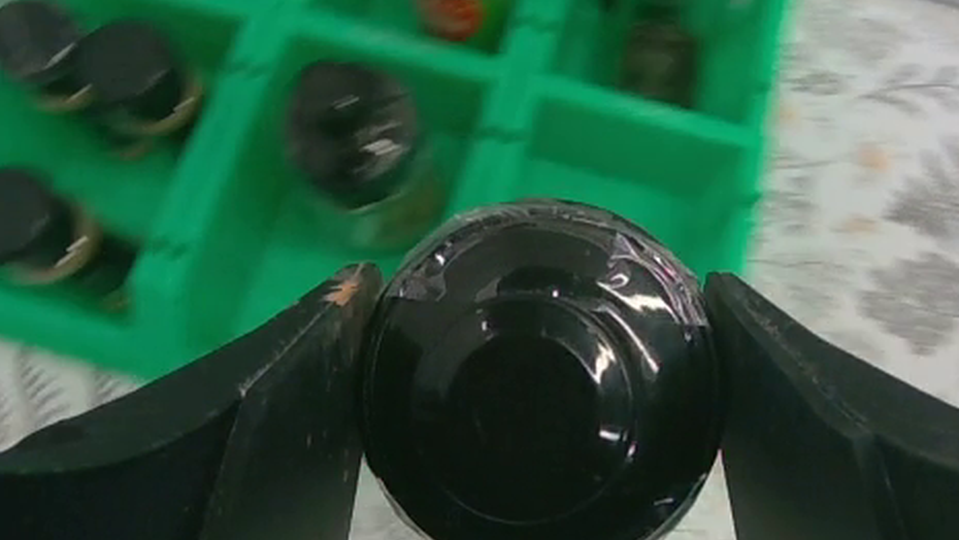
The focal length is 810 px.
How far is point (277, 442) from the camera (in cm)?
9.4
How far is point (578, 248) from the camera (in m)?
0.125
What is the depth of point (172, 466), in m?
0.069
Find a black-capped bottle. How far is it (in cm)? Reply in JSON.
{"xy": [13, 221], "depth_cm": 31.2}
